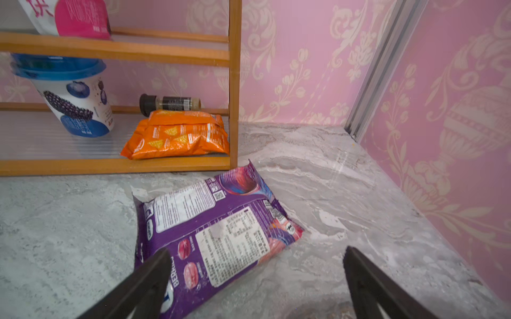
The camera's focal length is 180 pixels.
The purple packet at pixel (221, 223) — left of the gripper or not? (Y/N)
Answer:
Y.
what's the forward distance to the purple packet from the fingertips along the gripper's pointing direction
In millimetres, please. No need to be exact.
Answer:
71 mm.
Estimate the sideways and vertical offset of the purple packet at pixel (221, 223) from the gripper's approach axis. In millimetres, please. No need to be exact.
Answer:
Left by 36 mm / down by 48 mm.
